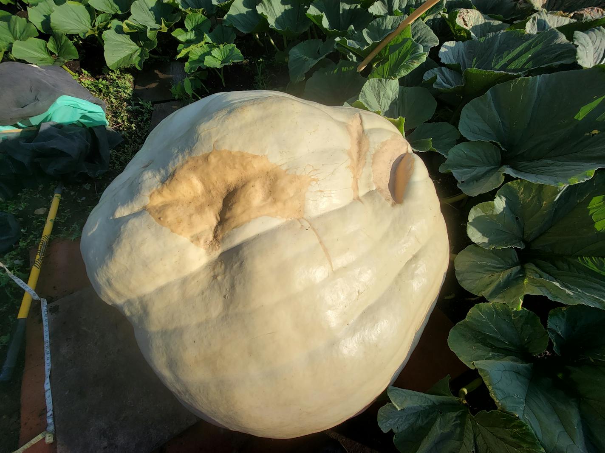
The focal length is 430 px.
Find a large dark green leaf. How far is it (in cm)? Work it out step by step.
Position in the image: (509, 51)
Opposite edges: (439, 55), (575, 49)
Size in the image = sqrt((575 - 439)^2 + (55 - 49)^2) = 136 px
Physical size ≈ 47.0 cm
Depth = focal length * physical size / size in the image = 430 * 47.0 / 136 = 148.6 cm
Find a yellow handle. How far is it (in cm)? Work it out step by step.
Position in the image: (41, 253)
Opposite edges: (21, 317), (60, 184)
Size in the image = sqrt((60 - 21)^2 + (317 - 184)^2) = 139 px
Physical size ≈ 52.8 cm
Depth = focal length * physical size / size in the image = 430 * 52.8 / 139 = 163.3 cm
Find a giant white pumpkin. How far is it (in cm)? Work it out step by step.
Position in the image: (272, 257)
Opposite edges: (109, 188), (423, 323)
Size in the image = sqrt((423 - 109)^2 + (323 - 188)^2) = 342 px
Physical size ≈ 81.0 cm
Depth = focal length * physical size / size in the image = 430 * 81.0 / 342 = 101.8 cm
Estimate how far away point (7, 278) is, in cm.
161.8
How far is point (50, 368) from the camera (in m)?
1.417
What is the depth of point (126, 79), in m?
2.220
